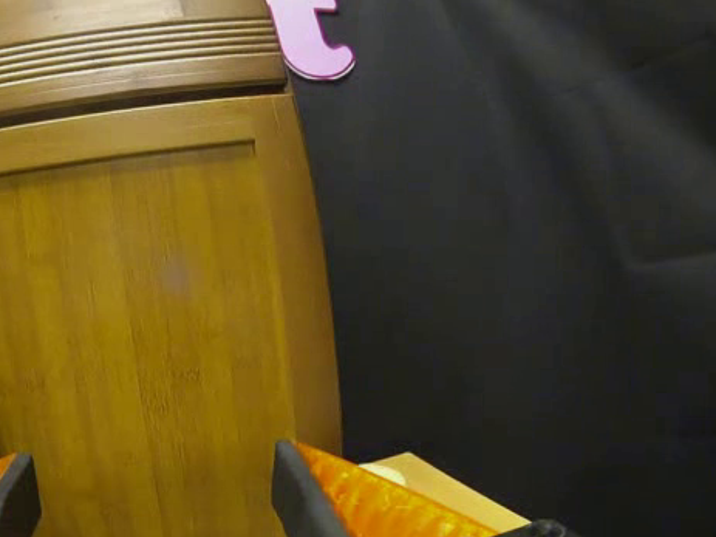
depth check: the surface at column 410, row 181 beyond the surface at column 113, row 403? Yes or no?
Answer: Yes
Can you tell how far the surface at column 297, row 495 is from the camera? Tell me briefly.
Answer: Around 4.9 inches.
How much distance separates the camera from the surface at column 33, row 432? Answer in a sentence.
Answer: It's 9.6 inches away.
hey which is further back, the surface at column 387, row 231 or the surface at column 50, row 495
Tell me briefly.
Answer: Farther: the surface at column 387, row 231
From the camera, how far is the surface at column 495, row 488? Tell me briefly.
Answer: 41.0 inches.
